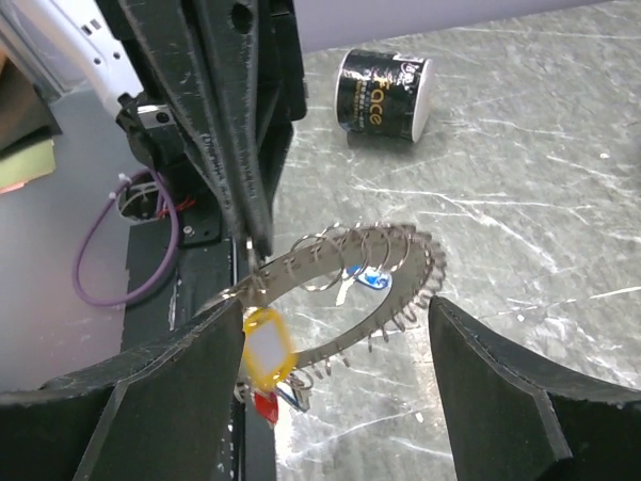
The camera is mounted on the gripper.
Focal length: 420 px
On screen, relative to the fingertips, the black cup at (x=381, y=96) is higher.
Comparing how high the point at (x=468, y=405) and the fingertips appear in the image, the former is lower.
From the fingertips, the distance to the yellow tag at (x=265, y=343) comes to 38 mm.
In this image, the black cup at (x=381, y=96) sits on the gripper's right.
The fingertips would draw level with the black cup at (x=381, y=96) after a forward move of 377 mm.
